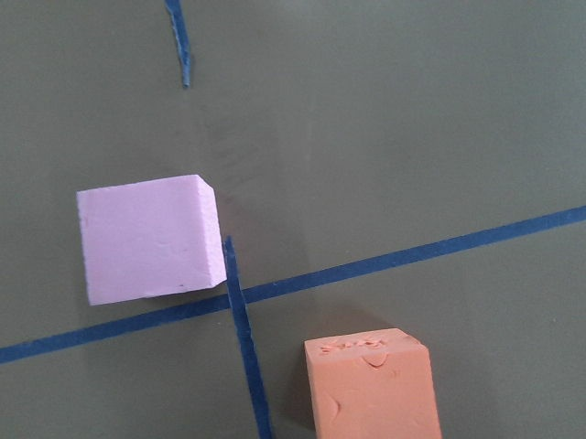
distance from the surface at (451, 73) to the surface at (487, 160) is roughly 6.4cm
The surface at (564, 132) sits 29.3cm from the camera.
The z-distance from the camera to the surface at (145, 336) is 27.2cm.
The camera depth at the surface at (487, 160) is 28.9cm.
